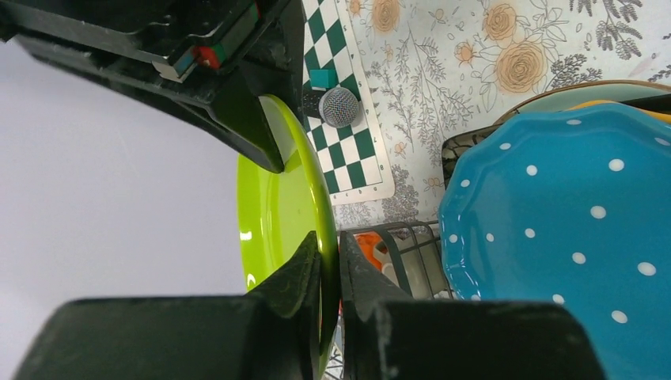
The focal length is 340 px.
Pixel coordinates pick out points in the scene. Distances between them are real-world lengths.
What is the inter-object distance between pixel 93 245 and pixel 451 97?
633mm

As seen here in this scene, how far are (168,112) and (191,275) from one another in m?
0.593

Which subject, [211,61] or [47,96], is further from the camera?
[47,96]

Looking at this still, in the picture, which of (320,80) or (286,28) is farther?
(320,80)

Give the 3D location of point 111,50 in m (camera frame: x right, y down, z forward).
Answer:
(-0.075, -0.048, 0.112)

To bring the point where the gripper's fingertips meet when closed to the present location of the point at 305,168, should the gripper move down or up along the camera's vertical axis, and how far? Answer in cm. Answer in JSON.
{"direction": "up", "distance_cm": 2.8}

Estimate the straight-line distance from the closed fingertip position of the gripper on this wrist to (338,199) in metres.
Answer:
0.407

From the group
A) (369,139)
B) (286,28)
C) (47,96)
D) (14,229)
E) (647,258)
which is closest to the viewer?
(286,28)

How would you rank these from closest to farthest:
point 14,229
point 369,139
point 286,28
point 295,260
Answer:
point 295,260 < point 286,28 < point 369,139 < point 14,229

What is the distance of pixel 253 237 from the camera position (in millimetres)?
239

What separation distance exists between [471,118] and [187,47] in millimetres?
277

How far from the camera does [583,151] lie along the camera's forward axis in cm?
19.7

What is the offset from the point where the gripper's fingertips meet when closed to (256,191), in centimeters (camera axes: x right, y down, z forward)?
(-5.2, -2.0, 8.2)

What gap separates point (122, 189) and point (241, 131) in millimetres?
607

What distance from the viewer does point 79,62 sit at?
133mm

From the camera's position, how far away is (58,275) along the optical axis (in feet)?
1.862

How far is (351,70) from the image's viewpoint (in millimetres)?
449

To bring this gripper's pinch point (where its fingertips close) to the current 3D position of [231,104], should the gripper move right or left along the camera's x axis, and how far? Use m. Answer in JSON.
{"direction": "left", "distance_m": 0.038}

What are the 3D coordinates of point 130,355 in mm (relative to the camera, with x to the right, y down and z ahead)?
(-19, 15, 31)

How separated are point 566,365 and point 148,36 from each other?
12.5cm

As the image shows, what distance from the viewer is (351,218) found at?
0.538 meters

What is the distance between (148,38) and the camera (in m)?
0.104

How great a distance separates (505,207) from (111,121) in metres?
0.685

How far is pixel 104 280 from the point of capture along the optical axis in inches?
23.65

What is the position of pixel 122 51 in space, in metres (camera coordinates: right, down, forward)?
(-0.071, -0.047, 0.110)

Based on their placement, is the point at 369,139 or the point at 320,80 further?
the point at 320,80

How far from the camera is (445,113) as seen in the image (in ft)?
1.136
